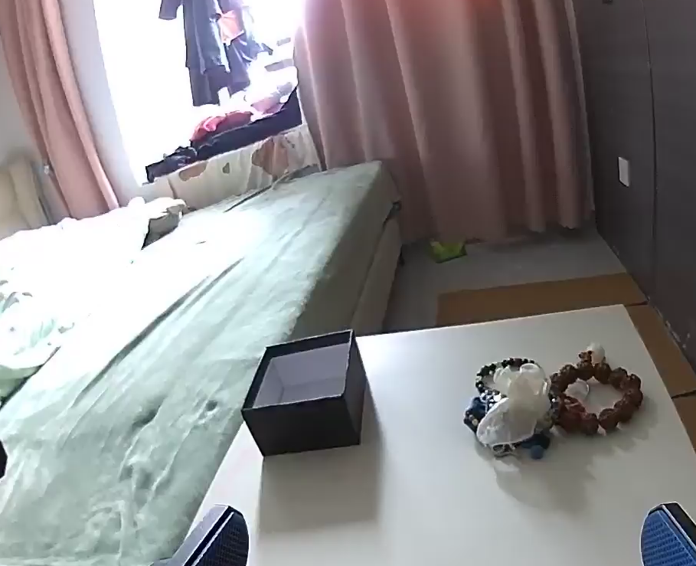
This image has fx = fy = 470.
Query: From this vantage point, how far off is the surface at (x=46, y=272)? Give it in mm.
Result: Somewhere near 1175mm.
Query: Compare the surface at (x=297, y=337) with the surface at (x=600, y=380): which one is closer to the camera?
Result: the surface at (x=600, y=380)
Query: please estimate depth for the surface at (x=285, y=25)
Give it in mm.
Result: Approximately 2275mm.
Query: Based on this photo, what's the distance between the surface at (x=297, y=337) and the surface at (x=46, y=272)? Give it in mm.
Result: Somewhere around 936mm.
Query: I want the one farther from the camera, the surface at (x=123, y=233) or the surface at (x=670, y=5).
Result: I think the surface at (x=123, y=233).
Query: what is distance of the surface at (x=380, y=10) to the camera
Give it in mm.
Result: That's 1590mm.
